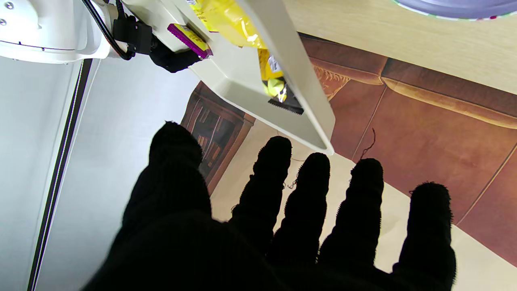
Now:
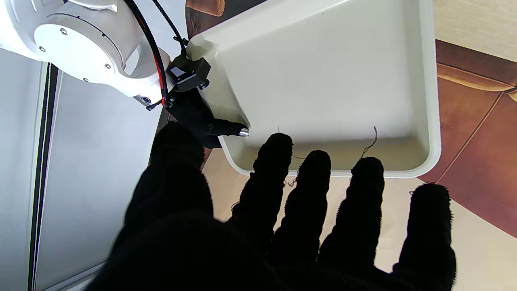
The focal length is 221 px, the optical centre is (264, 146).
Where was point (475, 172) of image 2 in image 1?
[500, 214]
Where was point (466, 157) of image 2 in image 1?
[489, 197]
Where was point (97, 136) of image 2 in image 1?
[112, 155]
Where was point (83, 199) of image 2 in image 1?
[90, 217]
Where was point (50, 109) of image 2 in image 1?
[72, 126]
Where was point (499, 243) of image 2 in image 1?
out of view
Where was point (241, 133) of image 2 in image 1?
hidden
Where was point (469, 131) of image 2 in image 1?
[491, 169]
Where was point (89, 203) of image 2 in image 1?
[96, 221]
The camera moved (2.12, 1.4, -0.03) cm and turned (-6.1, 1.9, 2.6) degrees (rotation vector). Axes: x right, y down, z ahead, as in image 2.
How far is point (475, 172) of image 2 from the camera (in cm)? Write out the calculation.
Match in image 1: (500, 214)
Lens distortion: too large to triangulate
Depth by eye ~ 54.1 cm
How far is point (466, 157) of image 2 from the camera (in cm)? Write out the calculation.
Match in image 1: (489, 197)
Lens distortion: small
Corrected for the turn = (489, 197) rotated by (6.1, -1.9, -2.6) degrees = (473, 162)
Disparity in x = 473 - 466 = 7 px, too small to triangulate
Depth by eye ~ 55.2 cm
